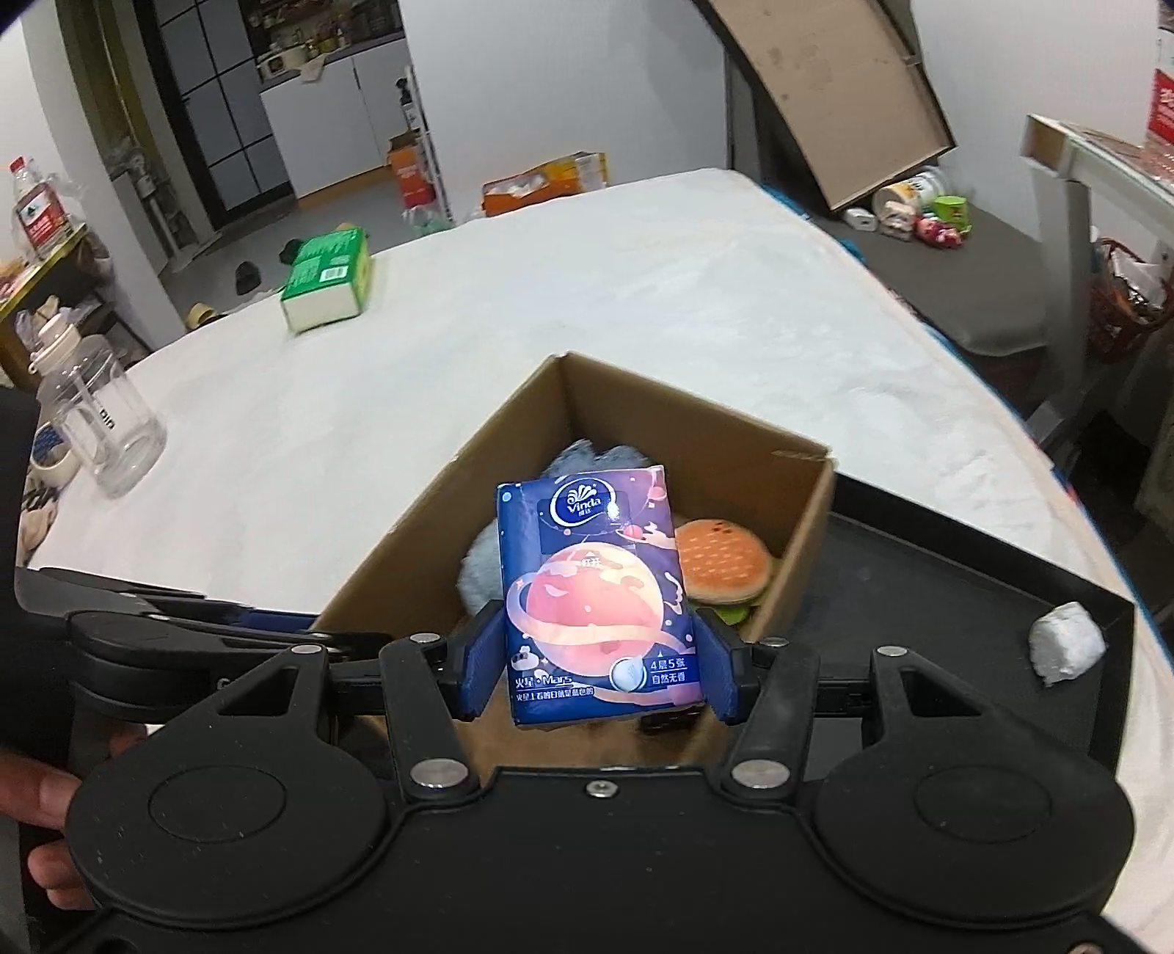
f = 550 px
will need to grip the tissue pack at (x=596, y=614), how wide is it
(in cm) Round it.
4 centimetres
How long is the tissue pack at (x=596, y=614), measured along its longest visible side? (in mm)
59 millimetres
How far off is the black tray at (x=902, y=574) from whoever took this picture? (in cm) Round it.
28 centimetres
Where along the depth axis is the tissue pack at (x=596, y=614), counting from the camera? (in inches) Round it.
5 inches
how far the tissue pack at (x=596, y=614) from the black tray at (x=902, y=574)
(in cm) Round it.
24 centimetres
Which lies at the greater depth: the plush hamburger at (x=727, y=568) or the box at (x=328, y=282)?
The box
